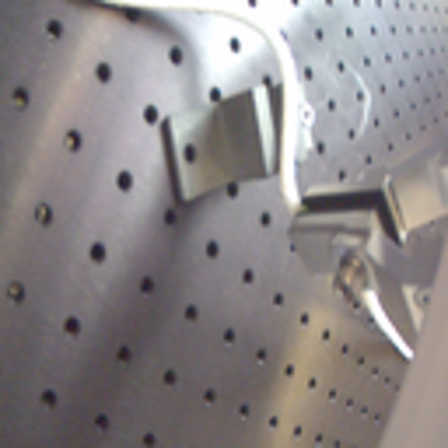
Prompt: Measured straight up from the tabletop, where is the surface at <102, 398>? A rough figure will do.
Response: Its height is 0 cm.

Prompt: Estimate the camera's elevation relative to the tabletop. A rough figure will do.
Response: It's 14 cm up.

